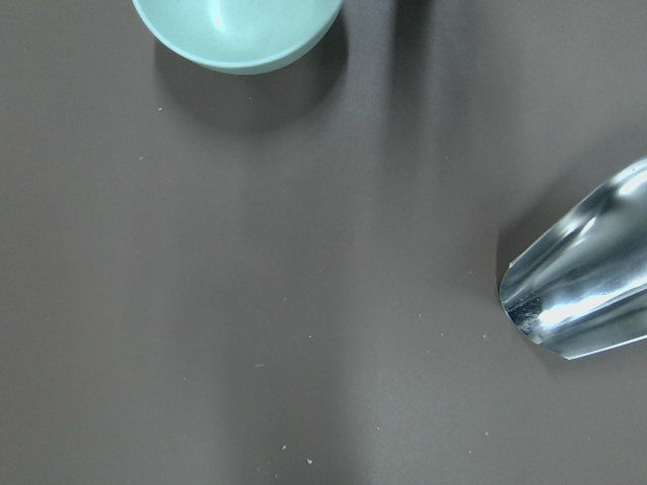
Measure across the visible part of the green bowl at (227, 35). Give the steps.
Actual size: about 9.7 cm
Edges: (156, 36), (321, 36)
Size in pixels = 321 - 156 = 165 px
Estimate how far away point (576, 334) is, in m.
0.292
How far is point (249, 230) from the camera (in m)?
0.322
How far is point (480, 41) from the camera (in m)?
0.314
